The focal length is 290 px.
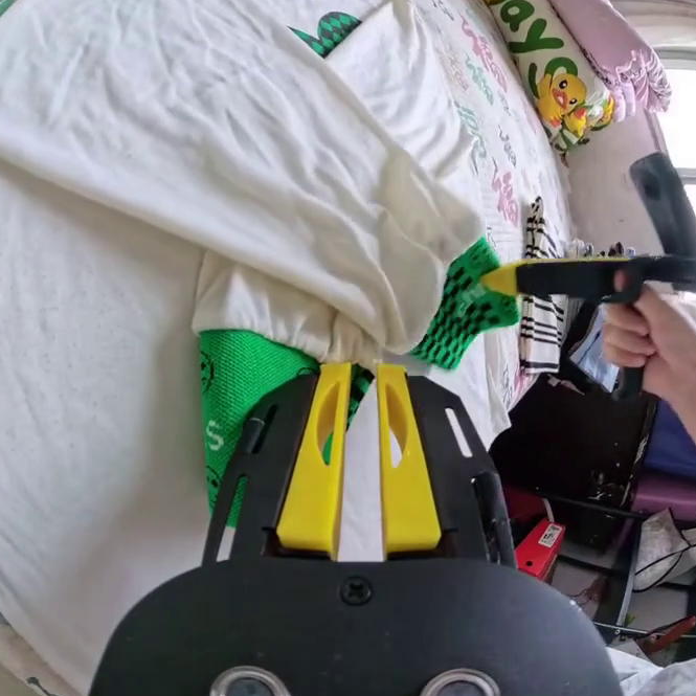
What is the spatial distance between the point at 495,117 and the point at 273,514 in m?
0.67

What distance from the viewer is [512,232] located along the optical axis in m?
0.45

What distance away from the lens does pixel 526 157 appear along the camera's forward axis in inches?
21.45

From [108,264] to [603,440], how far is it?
1.33 metres

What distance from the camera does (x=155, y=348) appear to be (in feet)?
0.40

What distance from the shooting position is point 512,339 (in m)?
0.46

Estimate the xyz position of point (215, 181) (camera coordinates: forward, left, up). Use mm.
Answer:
(132, 70, 88)

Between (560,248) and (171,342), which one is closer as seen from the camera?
(171,342)

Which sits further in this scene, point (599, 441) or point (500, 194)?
point (599, 441)

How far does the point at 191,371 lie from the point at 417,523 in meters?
0.12

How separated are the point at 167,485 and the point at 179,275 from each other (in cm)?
10.4

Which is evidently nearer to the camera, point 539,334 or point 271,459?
point 271,459

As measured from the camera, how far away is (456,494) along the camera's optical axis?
0.07 m

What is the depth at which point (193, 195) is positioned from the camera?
0.13m

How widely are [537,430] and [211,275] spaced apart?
48.13 inches

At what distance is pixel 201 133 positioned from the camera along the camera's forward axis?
12.6 centimetres

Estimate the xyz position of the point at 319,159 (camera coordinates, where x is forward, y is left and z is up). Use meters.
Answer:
(0.165, 0.019, 0.119)

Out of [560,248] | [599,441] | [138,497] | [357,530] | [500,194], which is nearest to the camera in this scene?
[138,497]

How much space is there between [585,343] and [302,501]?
848 millimetres

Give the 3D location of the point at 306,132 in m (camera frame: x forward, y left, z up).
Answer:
(0.160, 0.028, 0.139)

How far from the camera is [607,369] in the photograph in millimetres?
665

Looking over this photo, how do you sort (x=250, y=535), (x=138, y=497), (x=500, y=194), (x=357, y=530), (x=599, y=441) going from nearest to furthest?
(x=250, y=535)
(x=138, y=497)
(x=357, y=530)
(x=500, y=194)
(x=599, y=441)

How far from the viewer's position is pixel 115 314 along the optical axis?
4.32 inches
